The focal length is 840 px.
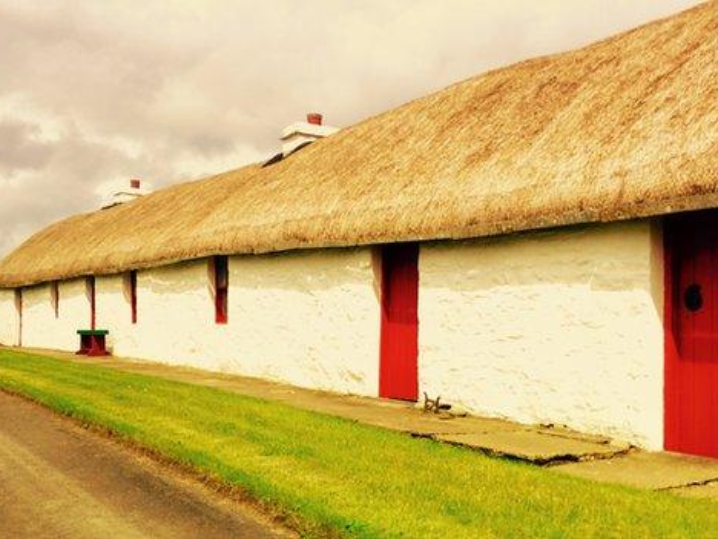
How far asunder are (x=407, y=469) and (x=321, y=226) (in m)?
6.91

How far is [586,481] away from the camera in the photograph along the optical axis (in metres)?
6.83

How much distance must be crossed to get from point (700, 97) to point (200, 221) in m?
12.6

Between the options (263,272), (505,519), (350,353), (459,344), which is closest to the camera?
(505,519)

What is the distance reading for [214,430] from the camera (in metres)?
9.13

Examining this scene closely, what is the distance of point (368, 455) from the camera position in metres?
7.64

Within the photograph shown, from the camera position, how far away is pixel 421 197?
1176 cm

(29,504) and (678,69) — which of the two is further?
(678,69)

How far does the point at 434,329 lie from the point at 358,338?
5.95ft

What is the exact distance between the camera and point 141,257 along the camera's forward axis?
20.7 meters

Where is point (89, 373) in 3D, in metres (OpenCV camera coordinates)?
(-5.24, 2.03, 16.29)

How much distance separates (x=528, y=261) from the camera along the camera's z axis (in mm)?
10137

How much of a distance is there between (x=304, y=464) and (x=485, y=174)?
5.14 m

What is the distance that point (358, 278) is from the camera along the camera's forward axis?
13180mm

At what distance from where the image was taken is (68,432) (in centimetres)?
971

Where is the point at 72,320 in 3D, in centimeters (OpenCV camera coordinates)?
(-922, 163, 2696)

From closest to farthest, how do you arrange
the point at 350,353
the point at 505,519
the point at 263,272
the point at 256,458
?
the point at 505,519, the point at 256,458, the point at 350,353, the point at 263,272

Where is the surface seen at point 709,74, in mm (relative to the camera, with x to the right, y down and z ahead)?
(3873, -2153, 9205)

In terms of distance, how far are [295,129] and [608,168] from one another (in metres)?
13.6

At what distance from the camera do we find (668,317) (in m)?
8.66

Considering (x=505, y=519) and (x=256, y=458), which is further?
(x=256, y=458)

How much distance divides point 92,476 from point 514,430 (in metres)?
4.66

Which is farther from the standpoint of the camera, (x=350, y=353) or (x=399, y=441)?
(x=350, y=353)
